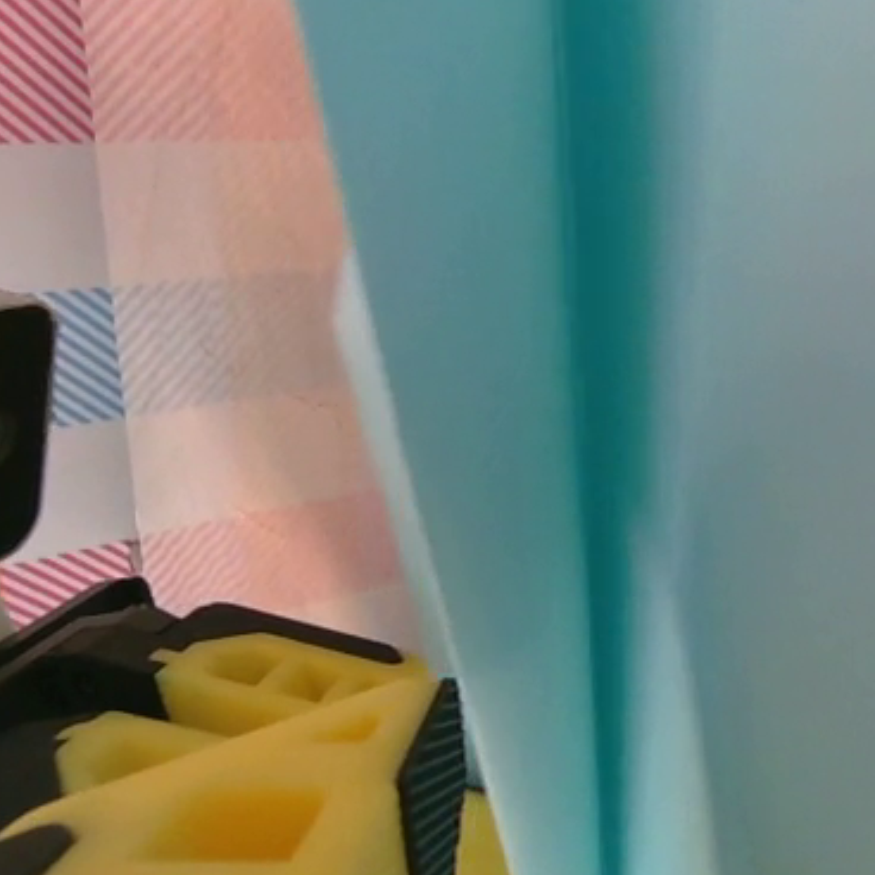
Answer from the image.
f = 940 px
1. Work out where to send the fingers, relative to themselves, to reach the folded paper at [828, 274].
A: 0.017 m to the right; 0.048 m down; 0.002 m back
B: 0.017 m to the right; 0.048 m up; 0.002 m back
B
